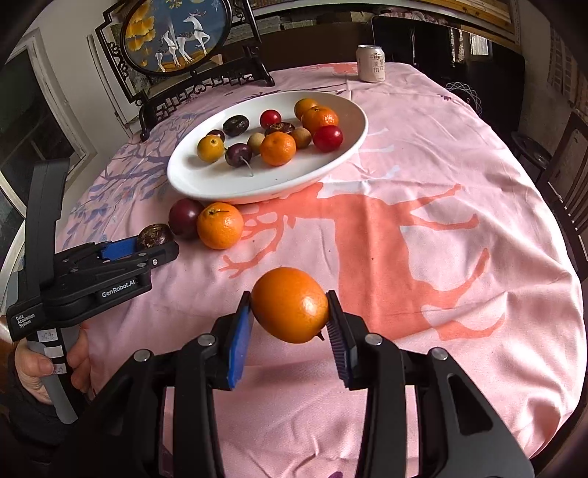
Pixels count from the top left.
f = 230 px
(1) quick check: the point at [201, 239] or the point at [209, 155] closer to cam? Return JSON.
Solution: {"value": "point at [201, 239]"}
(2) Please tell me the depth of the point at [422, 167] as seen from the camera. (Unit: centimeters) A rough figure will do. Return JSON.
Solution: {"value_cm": 20}
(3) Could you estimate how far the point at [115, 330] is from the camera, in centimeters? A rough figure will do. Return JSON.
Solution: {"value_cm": 16}
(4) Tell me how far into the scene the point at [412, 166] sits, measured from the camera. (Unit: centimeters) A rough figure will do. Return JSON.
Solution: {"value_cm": 20}
